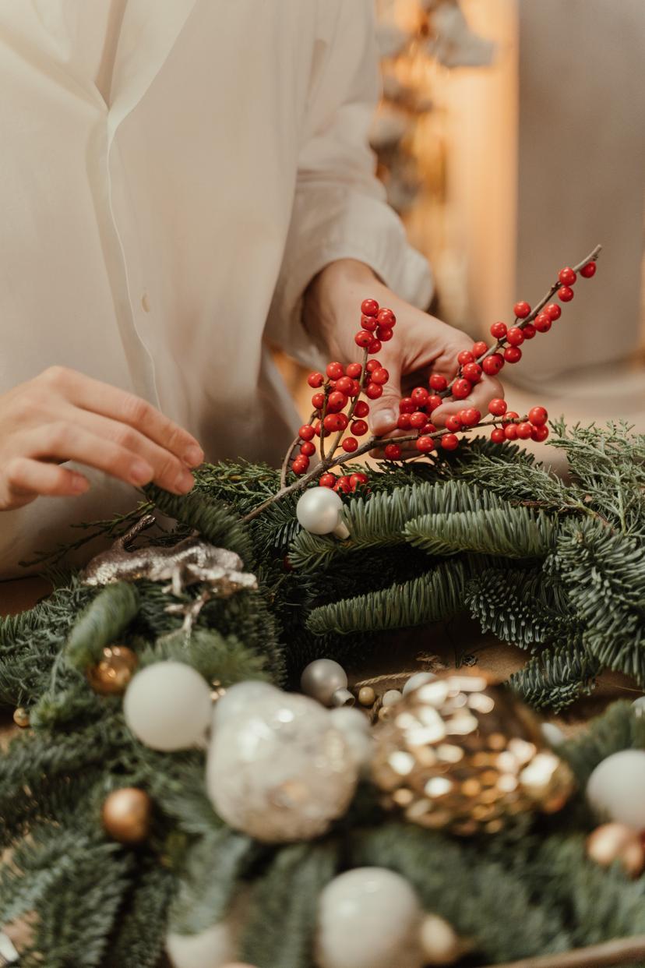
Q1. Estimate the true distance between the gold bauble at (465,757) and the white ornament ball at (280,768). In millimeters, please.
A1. 77

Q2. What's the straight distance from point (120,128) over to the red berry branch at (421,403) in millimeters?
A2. 272

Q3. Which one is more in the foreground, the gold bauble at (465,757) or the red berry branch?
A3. gold bauble

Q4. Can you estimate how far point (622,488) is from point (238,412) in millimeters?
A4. 368

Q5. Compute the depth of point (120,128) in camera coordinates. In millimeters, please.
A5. 726

